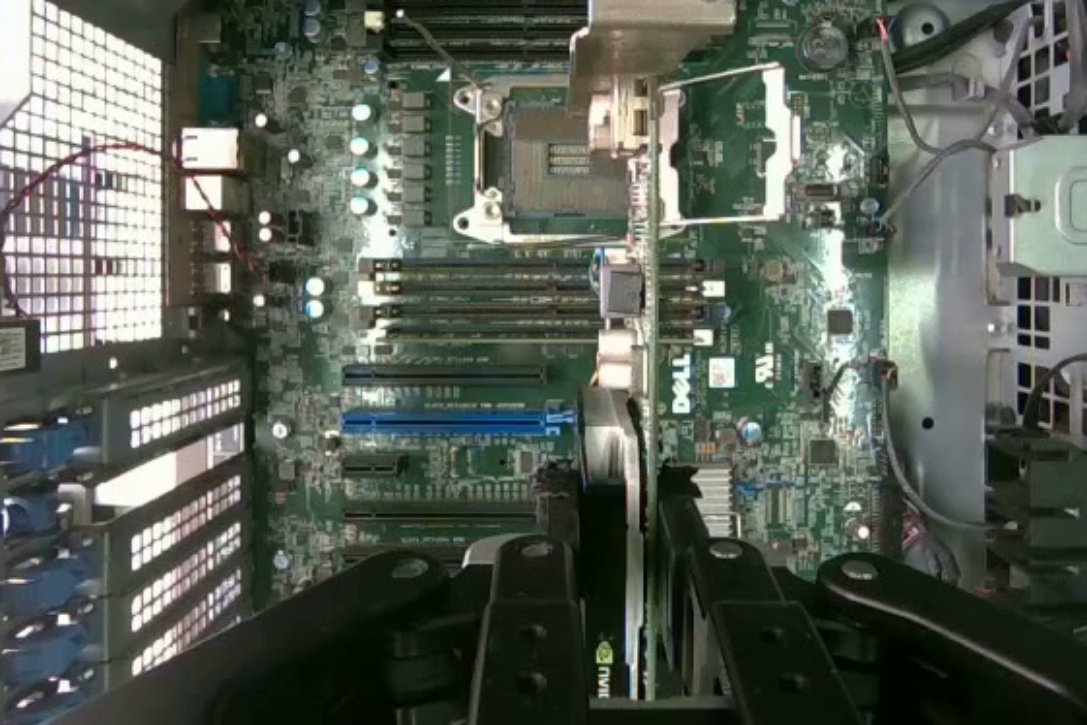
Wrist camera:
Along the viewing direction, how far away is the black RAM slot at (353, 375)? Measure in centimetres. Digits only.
33.4
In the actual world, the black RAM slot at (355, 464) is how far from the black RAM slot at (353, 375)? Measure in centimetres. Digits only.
3.9
